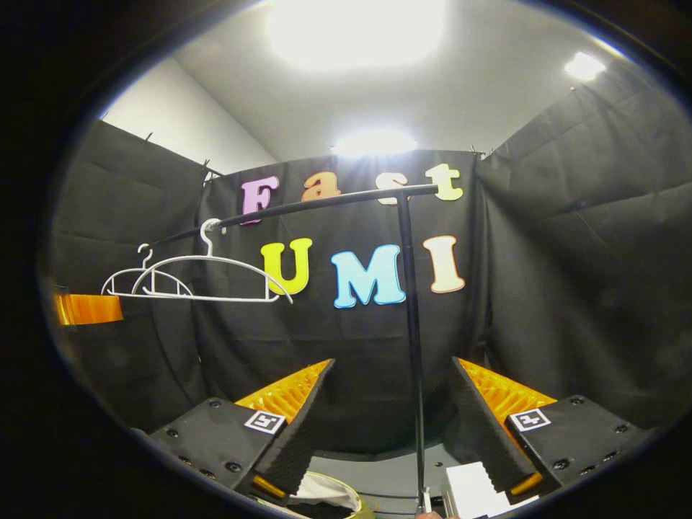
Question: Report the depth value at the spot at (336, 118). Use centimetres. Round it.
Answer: About 238 centimetres.

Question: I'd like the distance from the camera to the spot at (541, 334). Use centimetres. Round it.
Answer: About 57 centimetres.

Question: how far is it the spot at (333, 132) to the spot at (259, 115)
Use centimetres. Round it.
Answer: About 105 centimetres.

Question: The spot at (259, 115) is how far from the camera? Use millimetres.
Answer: About 2182 millimetres.

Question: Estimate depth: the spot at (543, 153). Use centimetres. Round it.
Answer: About 55 centimetres.

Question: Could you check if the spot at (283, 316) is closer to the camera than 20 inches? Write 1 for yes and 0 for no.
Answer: 0

